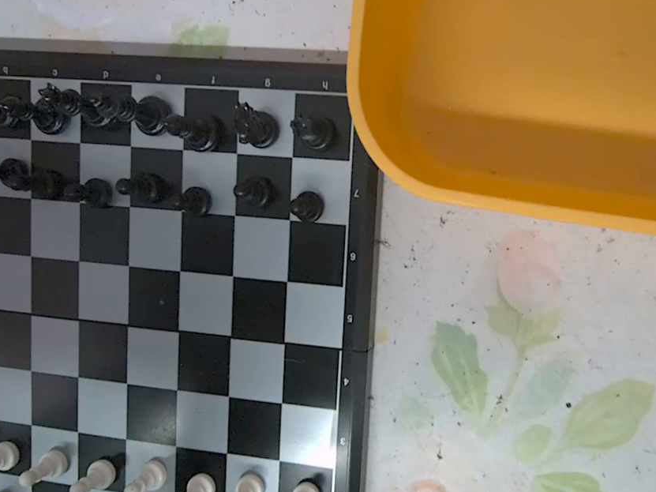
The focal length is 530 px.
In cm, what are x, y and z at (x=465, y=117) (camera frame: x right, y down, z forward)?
(7.5, -6.4, 27.7)

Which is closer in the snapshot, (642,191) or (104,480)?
(642,191)

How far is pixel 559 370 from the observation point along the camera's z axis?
272 mm

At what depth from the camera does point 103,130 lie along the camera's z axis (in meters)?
0.329

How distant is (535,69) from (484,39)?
0.101 feet

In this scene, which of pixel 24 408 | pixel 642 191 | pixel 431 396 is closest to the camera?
pixel 642 191

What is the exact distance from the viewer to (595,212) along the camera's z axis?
0.670 feet

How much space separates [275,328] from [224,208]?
2.71 inches

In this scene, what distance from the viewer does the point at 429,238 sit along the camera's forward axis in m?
0.291

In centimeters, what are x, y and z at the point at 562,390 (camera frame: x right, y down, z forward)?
(13.0, 7.5, 27.2)

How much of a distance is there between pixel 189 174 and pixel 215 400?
12.1cm

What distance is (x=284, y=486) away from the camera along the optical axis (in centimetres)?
30.8

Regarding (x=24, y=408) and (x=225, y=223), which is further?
(x=24, y=408)

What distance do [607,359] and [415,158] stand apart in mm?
145

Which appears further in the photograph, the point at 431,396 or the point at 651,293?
the point at 431,396

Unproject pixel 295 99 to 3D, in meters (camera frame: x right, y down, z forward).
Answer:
(-0.015, -0.073, 0.293)

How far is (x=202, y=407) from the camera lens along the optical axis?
321 mm

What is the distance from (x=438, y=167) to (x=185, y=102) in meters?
0.144

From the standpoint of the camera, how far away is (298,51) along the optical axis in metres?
0.309

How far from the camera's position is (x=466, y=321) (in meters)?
0.287

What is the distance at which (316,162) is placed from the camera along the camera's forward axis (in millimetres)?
292

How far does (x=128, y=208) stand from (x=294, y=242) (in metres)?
0.100

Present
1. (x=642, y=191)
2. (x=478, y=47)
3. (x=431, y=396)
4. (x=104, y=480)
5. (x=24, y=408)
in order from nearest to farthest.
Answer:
1. (x=642, y=191)
2. (x=478, y=47)
3. (x=431, y=396)
4. (x=104, y=480)
5. (x=24, y=408)
